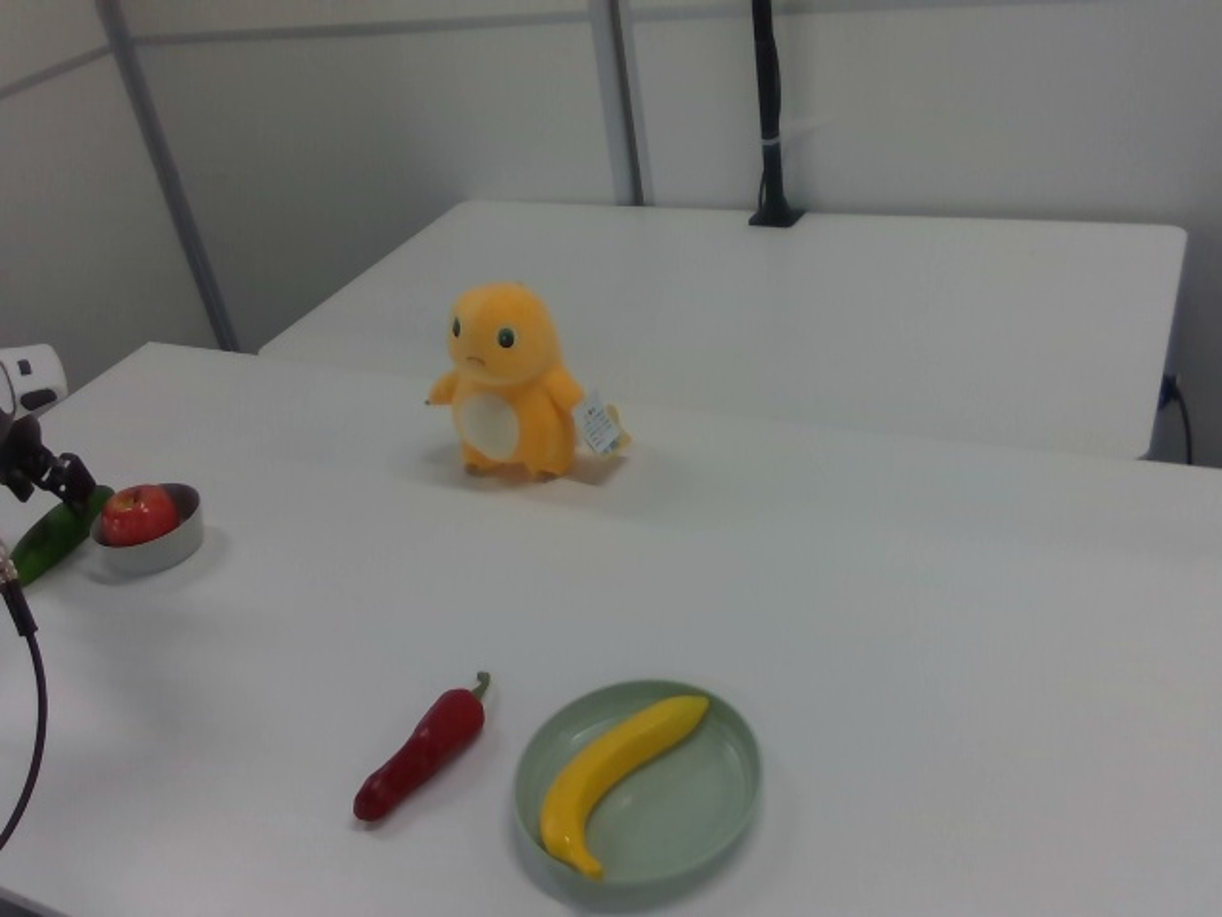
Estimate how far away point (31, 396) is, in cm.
114.7
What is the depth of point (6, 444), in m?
1.171
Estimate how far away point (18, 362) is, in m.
1.158
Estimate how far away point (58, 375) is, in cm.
116.2
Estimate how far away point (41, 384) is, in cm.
114.8
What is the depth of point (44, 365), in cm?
116.3
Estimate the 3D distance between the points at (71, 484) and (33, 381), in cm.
13.1
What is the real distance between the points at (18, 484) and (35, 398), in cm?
19.7
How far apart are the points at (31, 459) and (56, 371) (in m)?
0.111
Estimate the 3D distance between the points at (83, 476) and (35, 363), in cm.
14.1
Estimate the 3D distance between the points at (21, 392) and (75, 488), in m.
0.137
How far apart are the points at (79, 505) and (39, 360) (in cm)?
19.0
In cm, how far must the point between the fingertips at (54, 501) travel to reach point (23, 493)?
3.5
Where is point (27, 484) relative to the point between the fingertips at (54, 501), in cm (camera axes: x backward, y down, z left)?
-0.2, -1.9, 3.1
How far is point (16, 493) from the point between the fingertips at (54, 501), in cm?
4.0
